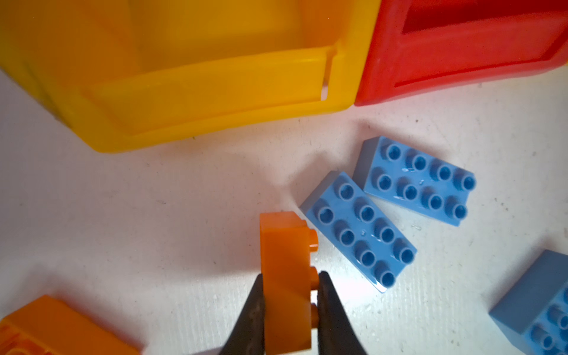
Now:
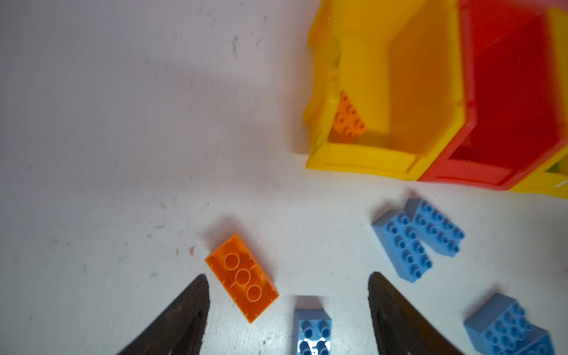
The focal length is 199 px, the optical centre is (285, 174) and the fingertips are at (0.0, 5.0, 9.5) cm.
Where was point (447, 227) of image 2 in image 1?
[439, 176]
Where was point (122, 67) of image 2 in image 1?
out of view
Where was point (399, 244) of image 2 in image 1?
[341, 239]
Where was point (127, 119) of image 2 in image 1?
out of view
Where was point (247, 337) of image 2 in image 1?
out of view
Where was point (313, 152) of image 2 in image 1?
[62, 118]
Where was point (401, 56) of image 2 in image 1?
out of view
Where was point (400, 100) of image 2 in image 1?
out of view
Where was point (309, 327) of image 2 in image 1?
out of view
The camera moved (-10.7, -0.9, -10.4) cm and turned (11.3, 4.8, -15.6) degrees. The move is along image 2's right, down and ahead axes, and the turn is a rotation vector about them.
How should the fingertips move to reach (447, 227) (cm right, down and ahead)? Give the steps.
Same point in image 1: (439, 176)
Lens distortion: small
Without the rotation = (439, 176) rotated by (-11.3, -4.8, 15.6) degrees = (408, 253)
Shift in x = 408 − 447 = -39 px
Pixels from centre = 408 − 285 = 123 px
Depth = (focal length × move right − pixels from centre × move ahead) / shift = (199 × (-10.7) − 123 × (-10.4)) / (-39) = (-2129.3 − (-1279.2)) / (-39) = -850.1 / (-39) = 21.8 cm
Right of the camera ≈ 17.9 cm
Down from the camera ≈ 5.5 cm
From the fingertips = (right, down, depth) − fingertips = (17.9, 5.5, 21.8) − (0.0, 5.0, 9.5) = (17.9, 0.5, 12.3) cm
Between the fingers? no
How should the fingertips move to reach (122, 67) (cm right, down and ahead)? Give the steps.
Same point in image 1: out of view, so can't triangulate
Depth ≈ 19.2 cm
Right of the camera ≈ -15.7 cm
Down from the camera ≈ -9.6 cm
From the fingertips = (right, down, depth) − fingertips = (-15.7, -9.6, 19.2) − (0.0, 5.0, 9.5) = (-15.7, -14.6, 9.7) cm
Between the fingers? no
